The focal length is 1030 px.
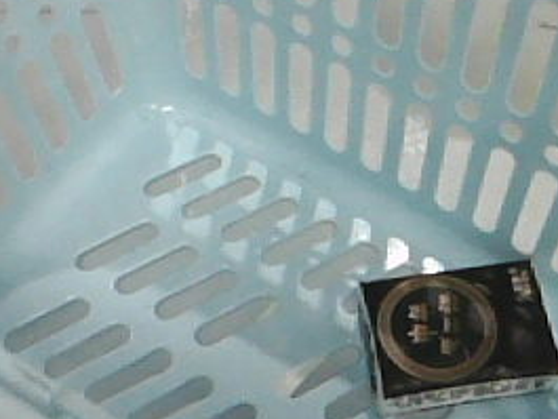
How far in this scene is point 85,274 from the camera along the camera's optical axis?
0.458m

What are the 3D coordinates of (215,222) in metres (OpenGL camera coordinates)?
(-0.028, -0.006, -0.471)

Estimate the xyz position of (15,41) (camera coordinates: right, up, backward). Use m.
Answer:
(-0.102, 0.065, -0.419)

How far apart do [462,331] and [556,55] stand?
0.117 meters

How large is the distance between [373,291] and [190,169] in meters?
0.117

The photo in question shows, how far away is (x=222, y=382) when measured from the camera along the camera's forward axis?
42.7 cm

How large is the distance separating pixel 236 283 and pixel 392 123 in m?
0.097

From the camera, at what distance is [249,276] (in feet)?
1.491

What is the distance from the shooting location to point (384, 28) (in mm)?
398

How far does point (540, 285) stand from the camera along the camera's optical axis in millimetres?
435

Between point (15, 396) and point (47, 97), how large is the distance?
9.01 inches

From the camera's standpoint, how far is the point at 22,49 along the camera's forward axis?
42.4 centimetres

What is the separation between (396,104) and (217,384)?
13.6 centimetres

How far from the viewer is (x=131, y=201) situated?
1.570 ft

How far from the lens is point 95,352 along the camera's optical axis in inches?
17.22

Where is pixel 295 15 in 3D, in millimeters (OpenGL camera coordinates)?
(7, 76, -418)

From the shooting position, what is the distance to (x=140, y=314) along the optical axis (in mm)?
446

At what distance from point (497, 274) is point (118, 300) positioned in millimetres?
162
